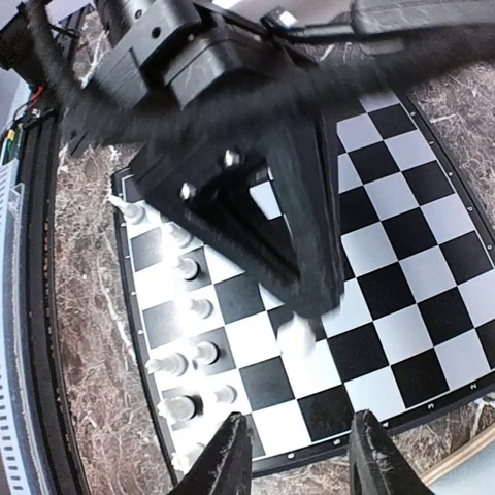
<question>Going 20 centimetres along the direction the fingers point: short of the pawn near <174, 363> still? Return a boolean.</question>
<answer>False</answer>
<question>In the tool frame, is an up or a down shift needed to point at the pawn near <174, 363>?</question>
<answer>Down</answer>
